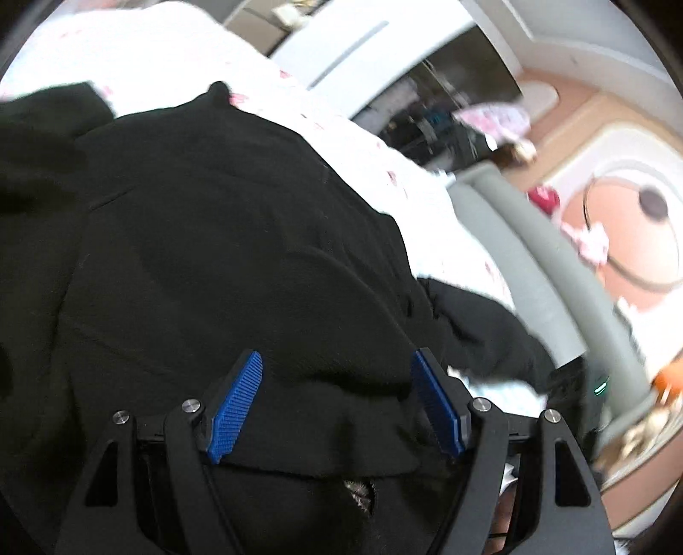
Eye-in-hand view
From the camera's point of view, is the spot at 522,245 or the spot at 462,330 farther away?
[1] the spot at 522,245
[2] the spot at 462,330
[1] the spot at 522,245

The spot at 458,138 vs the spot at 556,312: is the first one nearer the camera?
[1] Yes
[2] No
[2] No

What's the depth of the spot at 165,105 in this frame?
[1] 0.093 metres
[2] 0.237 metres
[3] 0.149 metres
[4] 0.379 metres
[2] 0.237 metres

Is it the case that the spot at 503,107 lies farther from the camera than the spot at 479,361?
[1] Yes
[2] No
[1] Yes

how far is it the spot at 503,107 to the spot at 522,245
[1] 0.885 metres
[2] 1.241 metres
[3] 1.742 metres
[2] 1.241 metres

